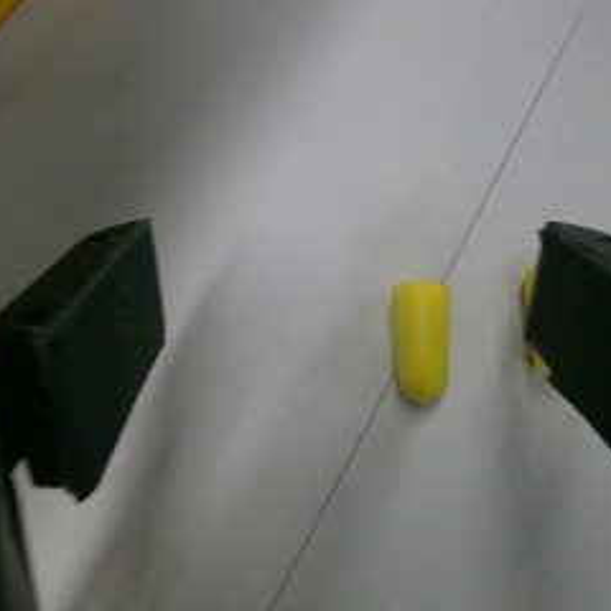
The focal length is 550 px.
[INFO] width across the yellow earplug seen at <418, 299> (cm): 1
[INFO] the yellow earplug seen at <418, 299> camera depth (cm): 11
